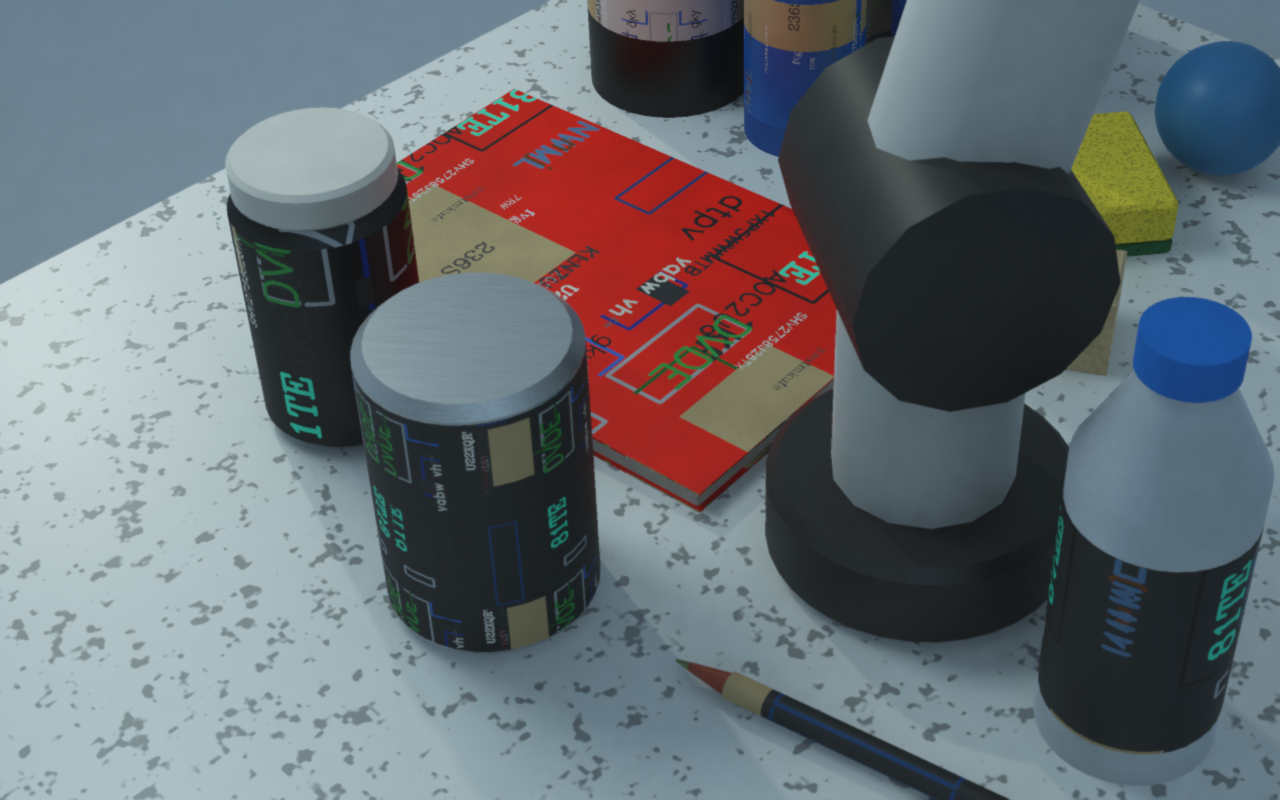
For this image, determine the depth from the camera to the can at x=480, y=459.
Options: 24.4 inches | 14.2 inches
24.4 inches
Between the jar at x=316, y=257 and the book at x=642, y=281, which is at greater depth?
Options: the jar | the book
the book
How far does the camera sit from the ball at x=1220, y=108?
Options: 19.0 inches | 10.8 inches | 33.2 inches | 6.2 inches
33.2 inches
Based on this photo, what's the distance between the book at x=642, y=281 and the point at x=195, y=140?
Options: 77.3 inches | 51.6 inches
77.3 inches
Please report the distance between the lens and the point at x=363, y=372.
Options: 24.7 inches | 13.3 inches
24.7 inches
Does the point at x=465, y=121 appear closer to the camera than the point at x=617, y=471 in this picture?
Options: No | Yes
No
